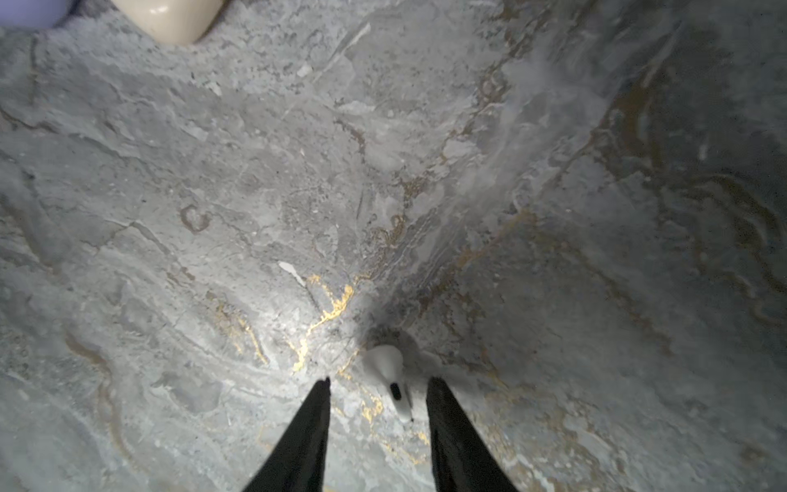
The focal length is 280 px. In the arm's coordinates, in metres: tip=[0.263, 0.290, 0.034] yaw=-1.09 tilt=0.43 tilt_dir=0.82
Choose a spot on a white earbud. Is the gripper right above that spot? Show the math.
White earbud: pixel (383, 363)
Going straight down, the gripper lands at: (381, 376)
Gap right in the image ≈ 0.001 m
Gap up in the image ≈ 0.004 m
Image right, in the arm's axes = (cos(yaw), sin(yaw)) = (cos(-1.09), sin(-1.09)) = (0.462, -0.887)
Image up, in the arm's axes = (-sin(yaw), cos(yaw)) = (0.887, 0.462)
Move = gap right × image right + gap up × image up = 0.001 × (0.462, -0.887) + 0.004 × (0.887, 0.462) = (0.004, 0.001) m
Goal = tip + move = (0.263, 0.290) + (0.004, 0.001) = (0.267, 0.291) m
Distance to move = √(0.004² + 0.001²) = 0.004 m
Lined up (within 0.02 m)? 0.004 < 0.02, so yes
